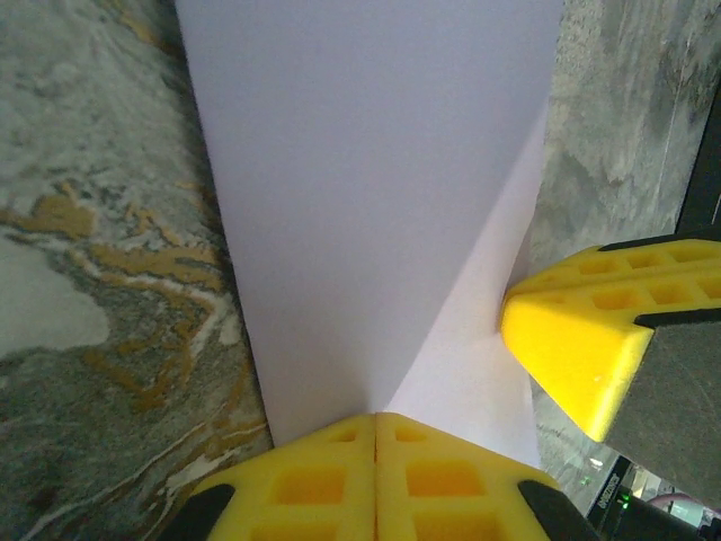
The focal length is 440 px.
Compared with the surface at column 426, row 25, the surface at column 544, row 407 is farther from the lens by 112 mm.
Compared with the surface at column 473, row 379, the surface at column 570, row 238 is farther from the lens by 37 mm.
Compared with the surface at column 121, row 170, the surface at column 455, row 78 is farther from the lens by 40 mm.
